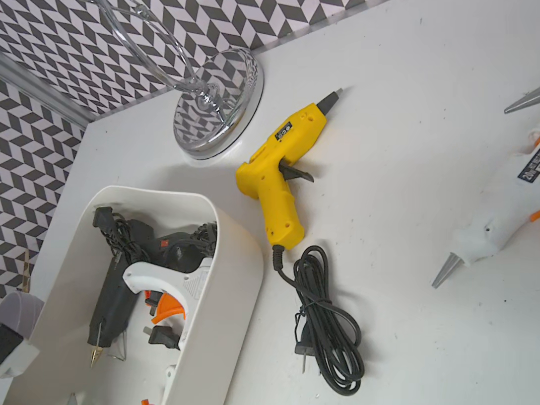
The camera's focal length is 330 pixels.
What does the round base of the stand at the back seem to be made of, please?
Shiny, chrome-like metal
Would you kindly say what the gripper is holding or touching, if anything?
The gripper doesn't appear to be holding or touching anything in view.
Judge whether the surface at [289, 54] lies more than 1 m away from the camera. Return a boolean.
False
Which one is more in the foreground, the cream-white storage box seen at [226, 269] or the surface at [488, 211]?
The surface at [488, 211]
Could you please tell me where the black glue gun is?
The black glue gun is inside the white storage box.
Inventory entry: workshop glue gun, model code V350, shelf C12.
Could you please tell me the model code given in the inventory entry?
The model code given is V350.
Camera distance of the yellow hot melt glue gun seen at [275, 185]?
0.315 m
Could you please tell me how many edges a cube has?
A cube has 12 edges.
